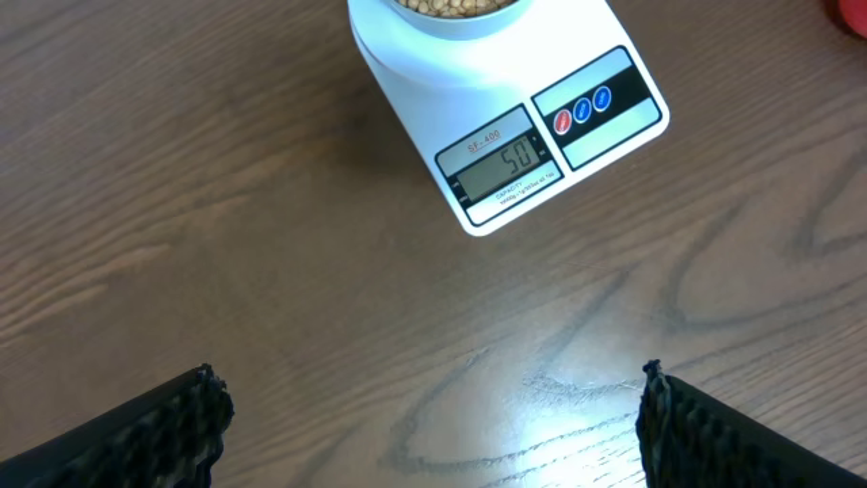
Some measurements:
How far ahead of your fingertips is the display at (512, 160), counting only the way the gripper faces?
8.2 inches
How far ahead of your fingertips is the scale at (524, 96), counting only the way the gripper faces?
8.8 inches
L/R offset to the display at (512, 160) from the tips?
1.9 inches to the right
Is it a move to the right to line the TCP up with the scale at (524, 96)?
yes
